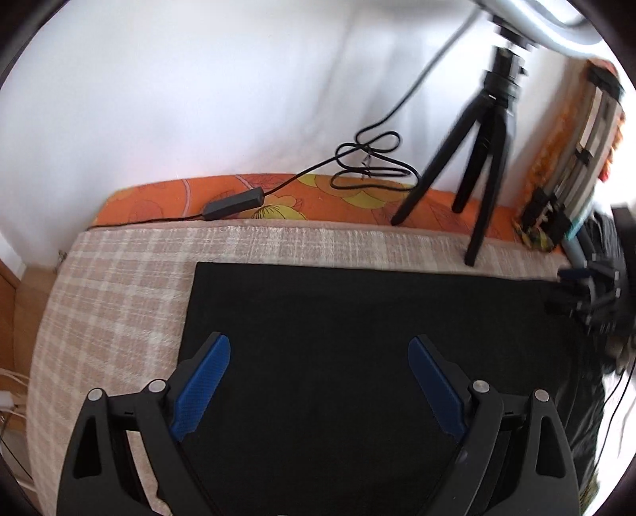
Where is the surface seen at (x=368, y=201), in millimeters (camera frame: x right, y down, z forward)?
(58, -75, 262)

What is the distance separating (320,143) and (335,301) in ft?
0.596

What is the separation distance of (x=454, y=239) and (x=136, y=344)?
12.80 inches

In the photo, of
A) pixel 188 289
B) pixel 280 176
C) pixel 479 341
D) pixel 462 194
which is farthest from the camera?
pixel 280 176

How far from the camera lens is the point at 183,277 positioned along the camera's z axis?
7.84 inches

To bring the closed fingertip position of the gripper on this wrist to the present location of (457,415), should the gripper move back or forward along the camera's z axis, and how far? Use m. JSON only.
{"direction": "back", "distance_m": 0.072}

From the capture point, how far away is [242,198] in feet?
0.765

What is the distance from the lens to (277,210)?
0.809 ft

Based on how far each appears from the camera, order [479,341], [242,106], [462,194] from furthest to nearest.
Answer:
[462,194] > [242,106] > [479,341]

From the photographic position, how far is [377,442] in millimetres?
131

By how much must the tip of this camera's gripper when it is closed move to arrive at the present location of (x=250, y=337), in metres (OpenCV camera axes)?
(-0.049, 0.017, 0.041)

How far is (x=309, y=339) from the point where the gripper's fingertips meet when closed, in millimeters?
46

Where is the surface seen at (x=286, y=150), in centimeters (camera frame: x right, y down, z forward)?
(-3.6, -13.9, 26.5)

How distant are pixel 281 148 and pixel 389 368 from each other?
0.256m

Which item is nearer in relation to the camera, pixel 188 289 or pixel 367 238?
pixel 188 289

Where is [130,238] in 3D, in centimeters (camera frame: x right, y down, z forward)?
(-21.9, -3.4, 22.5)

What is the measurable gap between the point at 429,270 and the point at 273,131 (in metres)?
0.222

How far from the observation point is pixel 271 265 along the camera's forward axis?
206 millimetres

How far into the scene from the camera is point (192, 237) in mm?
225

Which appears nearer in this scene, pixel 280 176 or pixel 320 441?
pixel 320 441

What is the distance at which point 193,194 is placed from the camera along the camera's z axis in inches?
10.64

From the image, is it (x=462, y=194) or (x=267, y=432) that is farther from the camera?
(x=462, y=194)

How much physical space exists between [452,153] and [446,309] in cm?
13.5

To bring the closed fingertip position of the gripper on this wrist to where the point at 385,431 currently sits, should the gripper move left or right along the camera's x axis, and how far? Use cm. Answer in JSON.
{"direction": "right", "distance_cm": 4.7}

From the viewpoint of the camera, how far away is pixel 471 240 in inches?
8.09

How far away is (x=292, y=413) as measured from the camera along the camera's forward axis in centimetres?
14.3

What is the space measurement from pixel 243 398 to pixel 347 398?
0.235ft
